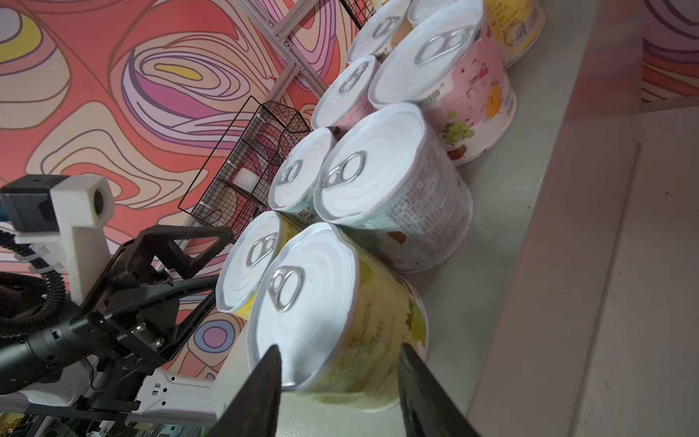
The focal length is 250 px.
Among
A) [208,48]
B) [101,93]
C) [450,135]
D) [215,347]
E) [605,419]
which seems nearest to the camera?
[450,135]

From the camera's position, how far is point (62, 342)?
196 millimetres

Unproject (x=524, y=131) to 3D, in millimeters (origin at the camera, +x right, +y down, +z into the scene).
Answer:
(113, -48, 146)

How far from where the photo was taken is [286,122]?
78.1 cm

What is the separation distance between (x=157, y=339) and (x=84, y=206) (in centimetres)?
10.8

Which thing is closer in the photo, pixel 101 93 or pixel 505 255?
pixel 505 255

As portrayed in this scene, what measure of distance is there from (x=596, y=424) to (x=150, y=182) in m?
0.895

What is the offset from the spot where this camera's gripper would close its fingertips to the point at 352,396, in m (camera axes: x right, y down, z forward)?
(0.009, 0.021, 0.010)

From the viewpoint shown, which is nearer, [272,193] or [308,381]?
[308,381]

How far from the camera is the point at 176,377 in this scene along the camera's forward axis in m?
0.453

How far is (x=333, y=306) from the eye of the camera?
99 mm

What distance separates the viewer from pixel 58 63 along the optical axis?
1.664 feet

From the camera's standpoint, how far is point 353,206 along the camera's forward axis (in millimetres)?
125

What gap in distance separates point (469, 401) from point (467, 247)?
0.224 feet

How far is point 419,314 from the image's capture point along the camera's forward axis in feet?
0.415

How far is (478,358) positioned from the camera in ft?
0.356

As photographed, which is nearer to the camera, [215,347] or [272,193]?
[272,193]

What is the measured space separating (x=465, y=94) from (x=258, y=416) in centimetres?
16.1

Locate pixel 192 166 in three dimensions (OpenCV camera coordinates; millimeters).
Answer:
(-385, -131, 662)

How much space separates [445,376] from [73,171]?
0.779m

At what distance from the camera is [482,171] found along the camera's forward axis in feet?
0.499

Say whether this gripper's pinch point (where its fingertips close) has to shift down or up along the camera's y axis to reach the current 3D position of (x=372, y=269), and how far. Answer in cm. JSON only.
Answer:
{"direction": "up", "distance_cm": 2.9}

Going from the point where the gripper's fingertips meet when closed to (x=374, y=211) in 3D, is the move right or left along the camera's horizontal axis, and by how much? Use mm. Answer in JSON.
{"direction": "right", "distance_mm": 19}

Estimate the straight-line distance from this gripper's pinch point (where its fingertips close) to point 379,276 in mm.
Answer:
37

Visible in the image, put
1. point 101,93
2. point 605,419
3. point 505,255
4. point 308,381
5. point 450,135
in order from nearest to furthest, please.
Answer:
point 308,381 → point 505,255 → point 450,135 → point 605,419 → point 101,93

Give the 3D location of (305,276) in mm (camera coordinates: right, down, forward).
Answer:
(-15, 27, 121)

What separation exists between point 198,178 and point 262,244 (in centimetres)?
60.6
